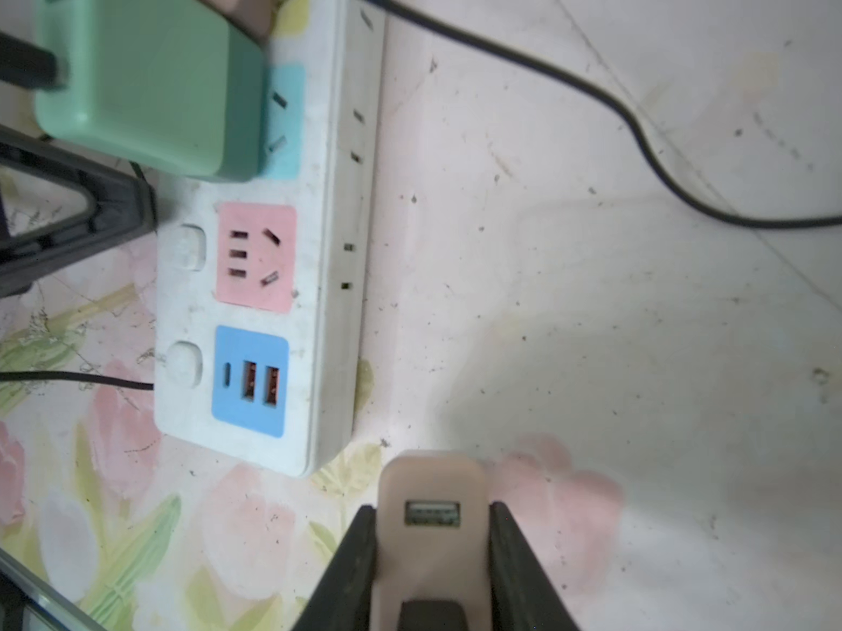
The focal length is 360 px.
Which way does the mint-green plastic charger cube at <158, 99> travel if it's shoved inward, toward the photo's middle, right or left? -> right
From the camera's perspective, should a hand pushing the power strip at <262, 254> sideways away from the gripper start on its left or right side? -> right
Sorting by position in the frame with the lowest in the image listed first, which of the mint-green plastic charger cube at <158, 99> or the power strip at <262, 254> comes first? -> the power strip
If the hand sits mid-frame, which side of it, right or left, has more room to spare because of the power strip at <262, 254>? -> right
